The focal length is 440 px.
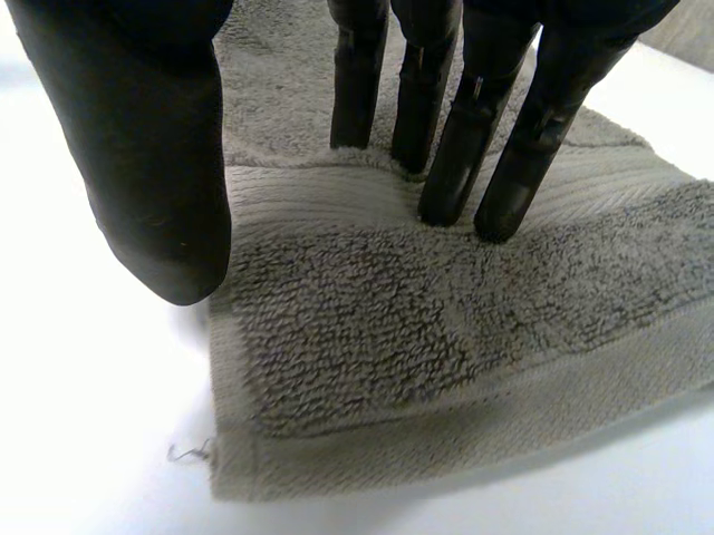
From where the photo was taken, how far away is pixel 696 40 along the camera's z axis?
0.58 meters

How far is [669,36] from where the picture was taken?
1.959 ft

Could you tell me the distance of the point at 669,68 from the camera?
55.8 centimetres

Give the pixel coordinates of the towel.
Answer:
[446,323]

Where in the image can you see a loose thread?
(195, 453)

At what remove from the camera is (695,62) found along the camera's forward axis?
1.916ft
